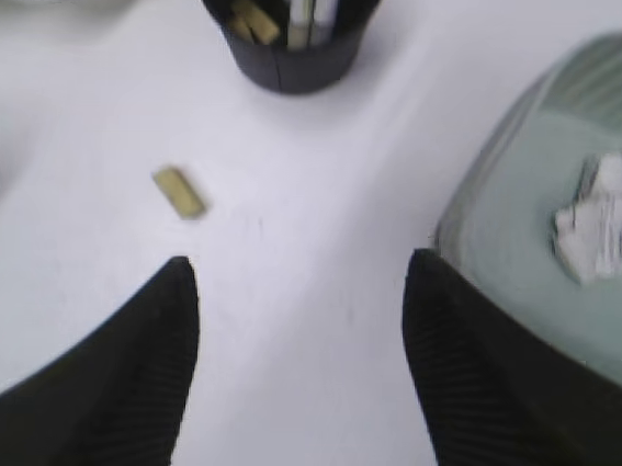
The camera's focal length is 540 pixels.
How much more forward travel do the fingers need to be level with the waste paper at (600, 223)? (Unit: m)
About 0.156 m along the axis.
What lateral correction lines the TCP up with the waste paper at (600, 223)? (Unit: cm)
16.5 cm to the right or so.
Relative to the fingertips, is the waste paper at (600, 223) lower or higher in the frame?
The waste paper at (600, 223) is higher in the frame.
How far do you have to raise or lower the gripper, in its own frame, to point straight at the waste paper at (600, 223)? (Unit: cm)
The gripper should go 6.9 cm down.
